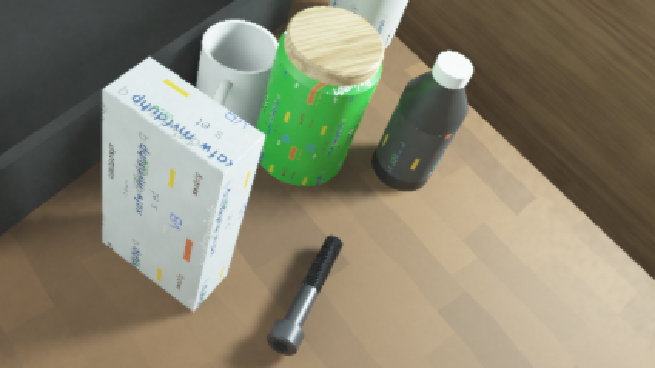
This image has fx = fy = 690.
I need to know which is nearer the camera, pixel x=170, y=114 or pixel x=342, y=305.
=> pixel x=170, y=114
I need to know which is nearer the camera, pixel x=3, y=114 or pixel x=532, y=40.
=> pixel x=3, y=114
I need to know which is nearer the camera, the bolt located at x=304, y=301 or pixel x=179, y=13.
=> bolt located at x=304, y=301
Measure the bottle located at x=423, y=123 to pixel x=349, y=86, straight line. Give it in meters. Just the number.
=> 0.085
Let me know the depth of the bottle located at x=423, y=123. Give it in meters. Just the number.
=> 0.575
Would you say pixel x=222, y=265 sits under 0.8 m away from the camera? Return a boolean.
=> true
